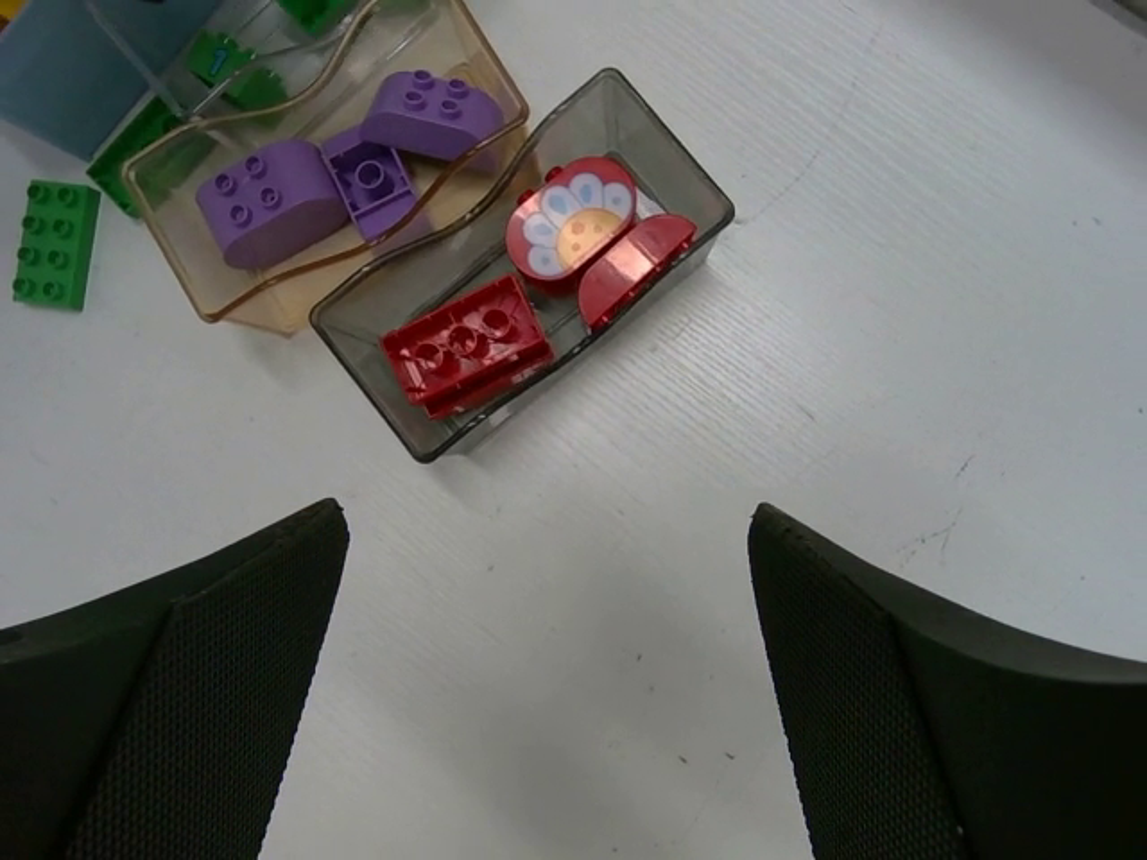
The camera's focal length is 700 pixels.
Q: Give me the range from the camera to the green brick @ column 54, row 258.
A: I'd estimate 35 cm.
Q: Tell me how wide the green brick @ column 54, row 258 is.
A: I'd put it at 3 cm.
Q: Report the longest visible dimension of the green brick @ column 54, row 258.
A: It's 6 cm long.
